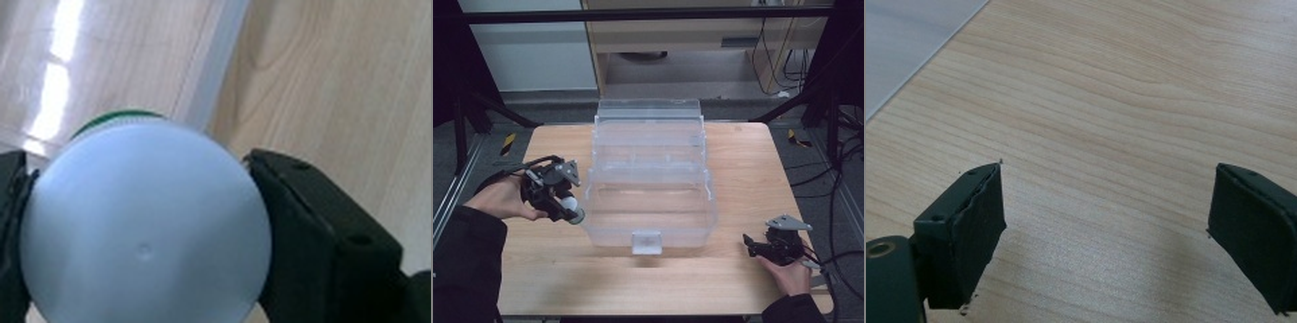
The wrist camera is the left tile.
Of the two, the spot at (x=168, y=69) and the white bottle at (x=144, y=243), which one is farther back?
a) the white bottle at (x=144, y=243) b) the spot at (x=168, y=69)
b
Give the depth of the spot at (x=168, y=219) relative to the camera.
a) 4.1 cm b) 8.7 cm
b
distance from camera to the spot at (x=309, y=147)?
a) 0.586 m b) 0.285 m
b
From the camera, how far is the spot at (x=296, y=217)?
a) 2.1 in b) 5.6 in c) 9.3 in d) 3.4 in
d
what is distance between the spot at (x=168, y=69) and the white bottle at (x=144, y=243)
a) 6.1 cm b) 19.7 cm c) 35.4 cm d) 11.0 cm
b
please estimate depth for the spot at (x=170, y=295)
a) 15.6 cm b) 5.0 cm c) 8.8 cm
c
